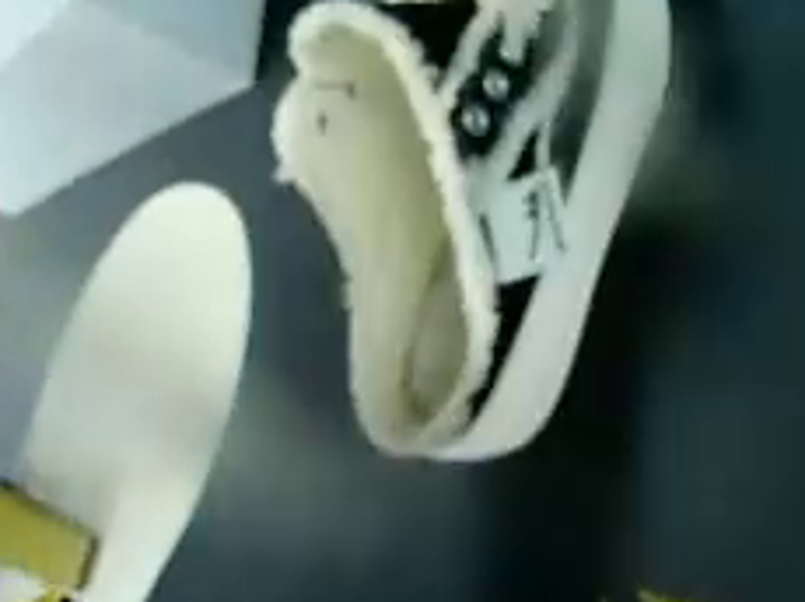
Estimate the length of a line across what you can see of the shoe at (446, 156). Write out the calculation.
Physical size ≈ 13.9 cm
Endpoints: (282, 98), (622, 218)
Apparent size = √((622 - 282)² + (218 - 98)²) = 361 px
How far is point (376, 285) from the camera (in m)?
0.290
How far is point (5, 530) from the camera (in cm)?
22.2
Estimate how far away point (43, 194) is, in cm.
64.5
